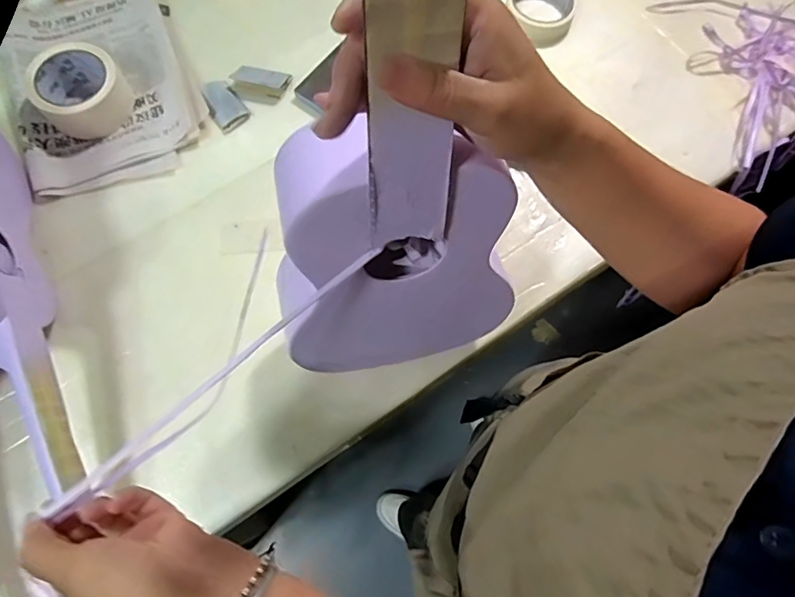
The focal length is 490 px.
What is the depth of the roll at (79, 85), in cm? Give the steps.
Edge pixels: (25, 91), (133, 91)
Physical size: about 13.0 cm
Apparent size = 133 - 25 = 108 px
Distance from the camera = focal length * physical size / apparent size = 490 * 13.0 / 108 = 59.0 cm
